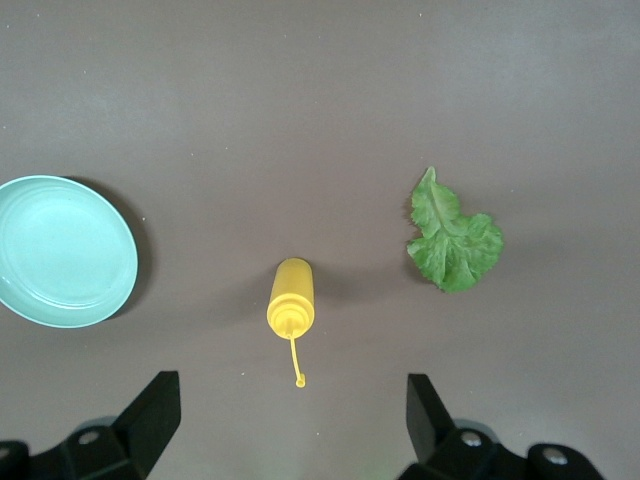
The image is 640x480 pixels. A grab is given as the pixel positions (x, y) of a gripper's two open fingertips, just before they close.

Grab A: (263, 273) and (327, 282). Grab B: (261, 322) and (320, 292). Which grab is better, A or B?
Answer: B

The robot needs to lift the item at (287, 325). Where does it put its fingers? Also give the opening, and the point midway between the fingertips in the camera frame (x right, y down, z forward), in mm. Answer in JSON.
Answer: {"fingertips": [[258, 304], [323, 310]], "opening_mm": 67, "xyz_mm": [-32, 68, 400]}

